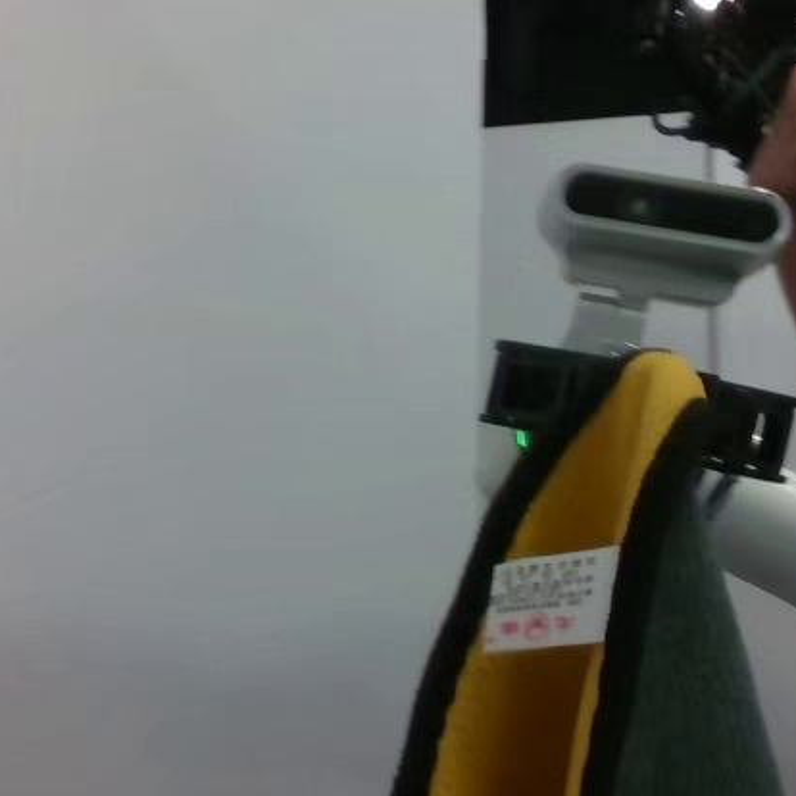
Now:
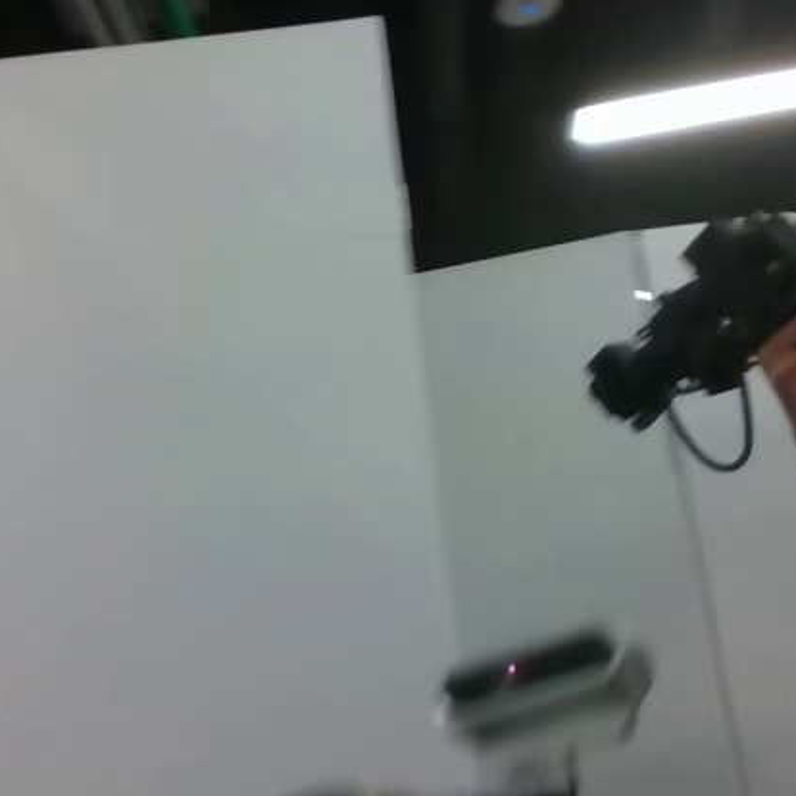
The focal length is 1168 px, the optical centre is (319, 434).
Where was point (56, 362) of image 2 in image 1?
[110, 142]
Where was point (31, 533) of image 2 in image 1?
[66, 311]
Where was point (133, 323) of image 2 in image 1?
[193, 114]
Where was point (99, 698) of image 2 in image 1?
[114, 479]
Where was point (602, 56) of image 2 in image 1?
out of view
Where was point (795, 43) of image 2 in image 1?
out of view
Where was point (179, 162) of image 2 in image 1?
out of view
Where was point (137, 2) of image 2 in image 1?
out of view
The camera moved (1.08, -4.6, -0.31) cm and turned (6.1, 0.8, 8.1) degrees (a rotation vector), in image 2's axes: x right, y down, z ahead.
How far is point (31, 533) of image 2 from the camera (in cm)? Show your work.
In image 1: (66, 311)
Lens distortion: small
With the camera's turn undone = (66, 311) rotated by (-6.1, -0.8, -8.1) degrees = (44, 473)
Shift in y = 473 - 533 = -60 px
Pixels from centre = 473 - 434 = 39 px
Depth = (focal length * move down - pixels from centre * move ahead) / shift = (1168 * (-4.6) - 39 * (-0.31)) / (-60) = (-5372.8 - (-12.09)) / (-60) = -5360.71 / (-60) = 89.3 cm
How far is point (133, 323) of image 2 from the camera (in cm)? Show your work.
In image 1: (193, 114)
Lens distortion: small
With the camera's turn undone = (193, 114) rotated by (-6.1, -0.8, -8.1) degrees = (145, 265)
Shift in y = 265 - 323 = -58 px
Pixels from centre = 265 - 434 = -169 px
Depth = (focal length * move down - pixels from centre * move ahead) / shift = (1168 * (-4.6) - (-169) * (-0.31)) / (-58) = (-5372.8 - 52.39) / (-58) = -5425.19 / (-58) = 93.5 cm
